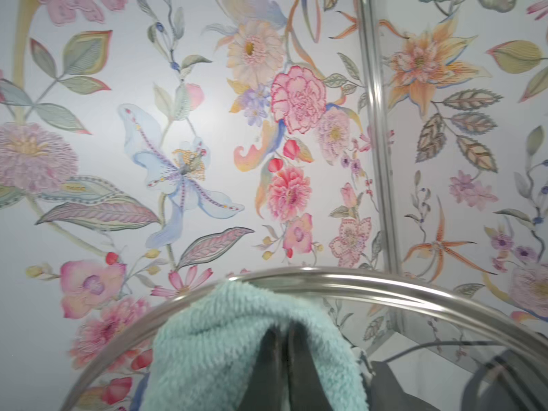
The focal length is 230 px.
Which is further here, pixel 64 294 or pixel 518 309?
pixel 518 309

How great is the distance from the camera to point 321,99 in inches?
22.88

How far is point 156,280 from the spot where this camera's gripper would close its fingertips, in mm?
405

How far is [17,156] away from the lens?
0.34 meters

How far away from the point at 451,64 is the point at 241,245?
0.60m

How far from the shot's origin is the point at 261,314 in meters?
0.08

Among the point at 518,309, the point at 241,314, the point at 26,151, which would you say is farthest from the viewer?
the point at 518,309

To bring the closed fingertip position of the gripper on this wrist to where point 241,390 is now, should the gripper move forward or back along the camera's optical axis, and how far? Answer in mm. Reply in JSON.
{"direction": "back", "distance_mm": 18}

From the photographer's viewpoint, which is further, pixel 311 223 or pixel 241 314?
pixel 311 223

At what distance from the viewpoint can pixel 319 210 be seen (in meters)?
0.60

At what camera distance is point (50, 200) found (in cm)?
35.6

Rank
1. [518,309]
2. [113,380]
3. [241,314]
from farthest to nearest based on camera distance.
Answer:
[518,309] → [113,380] → [241,314]

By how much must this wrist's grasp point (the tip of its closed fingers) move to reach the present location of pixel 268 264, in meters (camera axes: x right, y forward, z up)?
(-0.016, 0.446, -0.081)

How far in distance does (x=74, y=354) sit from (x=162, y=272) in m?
0.16

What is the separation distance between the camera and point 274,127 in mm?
526

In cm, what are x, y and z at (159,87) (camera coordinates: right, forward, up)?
(-20.1, 41.5, 19.7)

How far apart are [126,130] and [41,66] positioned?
124 millimetres

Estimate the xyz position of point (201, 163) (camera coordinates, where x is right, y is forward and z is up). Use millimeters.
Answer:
(-140, 456, 77)

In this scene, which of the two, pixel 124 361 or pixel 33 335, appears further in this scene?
pixel 124 361

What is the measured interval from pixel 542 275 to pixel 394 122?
44.8cm

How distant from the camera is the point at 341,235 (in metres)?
0.64

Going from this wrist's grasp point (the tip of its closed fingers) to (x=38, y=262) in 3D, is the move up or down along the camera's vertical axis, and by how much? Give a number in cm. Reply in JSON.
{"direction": "down", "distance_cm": 2.8}

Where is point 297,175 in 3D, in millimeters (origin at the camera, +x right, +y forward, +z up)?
(58, 562, 69)

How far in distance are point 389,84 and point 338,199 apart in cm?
33.2

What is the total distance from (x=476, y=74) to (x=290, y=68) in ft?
1.30

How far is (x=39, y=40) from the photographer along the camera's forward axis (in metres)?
0.34

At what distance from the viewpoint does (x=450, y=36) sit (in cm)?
47.8
